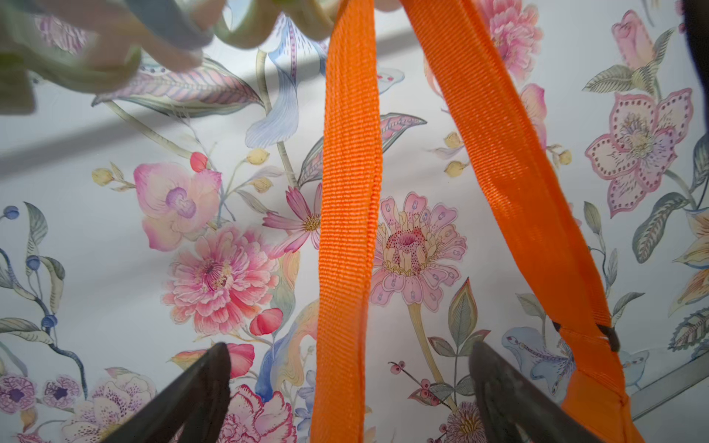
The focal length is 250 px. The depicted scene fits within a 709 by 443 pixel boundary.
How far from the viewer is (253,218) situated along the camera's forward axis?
27.0 centimetres

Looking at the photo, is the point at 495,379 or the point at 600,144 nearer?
the point at 495,379

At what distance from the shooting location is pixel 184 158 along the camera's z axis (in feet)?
0.84

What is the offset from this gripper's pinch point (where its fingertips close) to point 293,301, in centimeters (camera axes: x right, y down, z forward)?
(-6.5, 4.0, 18.7)

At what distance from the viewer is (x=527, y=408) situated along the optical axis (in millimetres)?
66

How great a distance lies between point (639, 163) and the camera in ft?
1.11

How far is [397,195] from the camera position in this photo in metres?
0.29

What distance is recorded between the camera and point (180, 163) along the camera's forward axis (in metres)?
0.26

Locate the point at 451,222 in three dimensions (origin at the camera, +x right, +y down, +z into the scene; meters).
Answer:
(0.125, 0.007, 0.308)

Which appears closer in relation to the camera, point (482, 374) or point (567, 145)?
point (482, 374)

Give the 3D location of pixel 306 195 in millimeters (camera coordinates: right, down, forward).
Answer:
(-50, -21, 278)

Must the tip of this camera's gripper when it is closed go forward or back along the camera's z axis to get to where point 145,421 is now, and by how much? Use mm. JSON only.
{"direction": "back", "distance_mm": 34}

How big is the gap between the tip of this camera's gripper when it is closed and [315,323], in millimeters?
209

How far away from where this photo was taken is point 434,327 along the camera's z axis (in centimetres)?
31.6

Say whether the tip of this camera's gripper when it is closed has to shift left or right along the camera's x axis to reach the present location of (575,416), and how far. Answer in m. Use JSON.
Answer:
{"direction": "right", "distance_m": 0.144}

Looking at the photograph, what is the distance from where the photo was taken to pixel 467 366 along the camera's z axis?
12.89 inches

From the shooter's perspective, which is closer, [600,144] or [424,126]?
[424,126]

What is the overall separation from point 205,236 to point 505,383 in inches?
10.88

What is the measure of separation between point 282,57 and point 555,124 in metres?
0.34

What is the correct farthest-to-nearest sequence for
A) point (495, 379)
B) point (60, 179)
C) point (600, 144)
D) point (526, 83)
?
1. point (600, 144)
2. point (526, 83)
3. point (60, 179)
4. point (495, 379)

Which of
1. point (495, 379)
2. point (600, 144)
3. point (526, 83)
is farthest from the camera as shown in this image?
point (600, 144)

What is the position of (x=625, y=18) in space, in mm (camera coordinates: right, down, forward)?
(348, -235, 314)

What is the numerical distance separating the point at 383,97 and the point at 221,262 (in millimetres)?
248

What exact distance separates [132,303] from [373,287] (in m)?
0.26

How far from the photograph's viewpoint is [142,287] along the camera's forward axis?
0.26 meters

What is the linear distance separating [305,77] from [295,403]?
0.35 m

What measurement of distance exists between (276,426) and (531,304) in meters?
0.36
